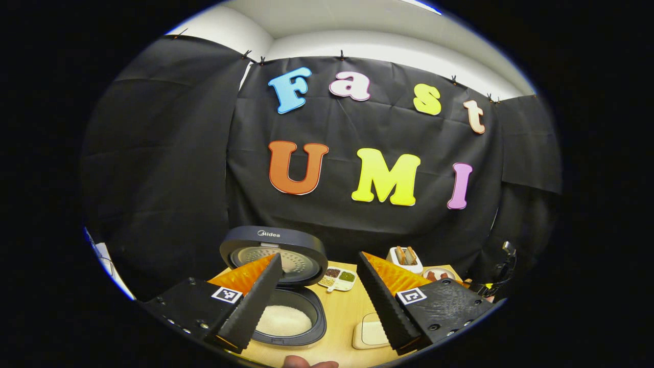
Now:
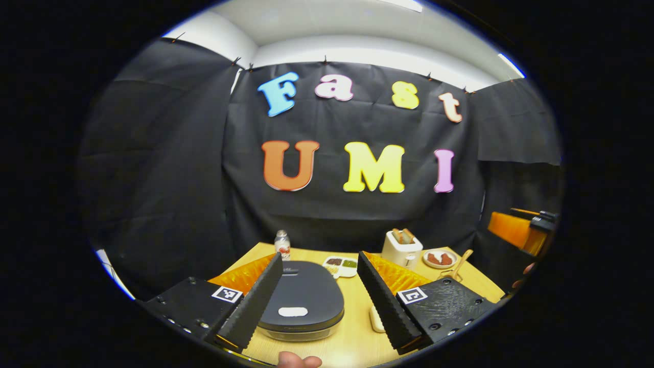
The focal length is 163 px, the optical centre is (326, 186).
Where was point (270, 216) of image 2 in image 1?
[273, 218]
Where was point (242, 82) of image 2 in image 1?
[252, 76]
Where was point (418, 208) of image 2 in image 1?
[427, 223]
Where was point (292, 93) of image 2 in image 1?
[304, 89]
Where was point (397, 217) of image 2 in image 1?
[403, 232]
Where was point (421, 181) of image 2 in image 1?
[434, 195]
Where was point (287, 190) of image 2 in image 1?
[292, 194]
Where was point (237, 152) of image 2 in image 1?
[243, 150]
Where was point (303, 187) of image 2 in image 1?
[308, 192]
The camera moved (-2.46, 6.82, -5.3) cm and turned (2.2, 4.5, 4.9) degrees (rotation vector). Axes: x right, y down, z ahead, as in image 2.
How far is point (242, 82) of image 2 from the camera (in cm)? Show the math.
Same point in image 1: (252, 76)
Lens distortion: too large to triangulate
Depth by eye ≈ 78.1 cm
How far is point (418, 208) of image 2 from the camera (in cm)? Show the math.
Same point in image 1: (427, 223)
Lens distortion: too large to triangulate
Depth by eye ≈ 83.1 cm
